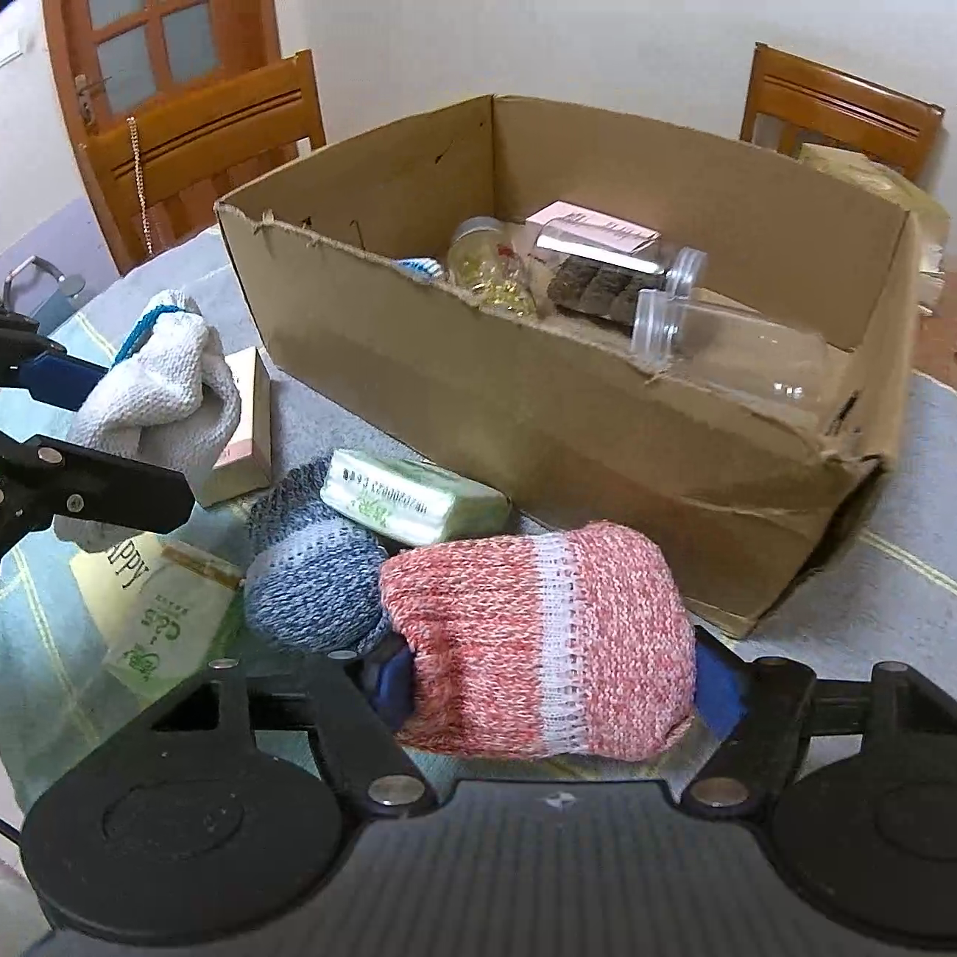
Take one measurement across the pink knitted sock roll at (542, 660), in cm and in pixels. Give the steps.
Physical span ≈ 5.4 cm
Edges: (528, 535), (553, 757)
Span in pixels = √((553 − 528)² + (757 − 535)²) = 223 px
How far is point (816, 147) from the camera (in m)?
0.368
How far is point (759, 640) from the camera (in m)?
0.194
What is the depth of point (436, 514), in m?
0.157
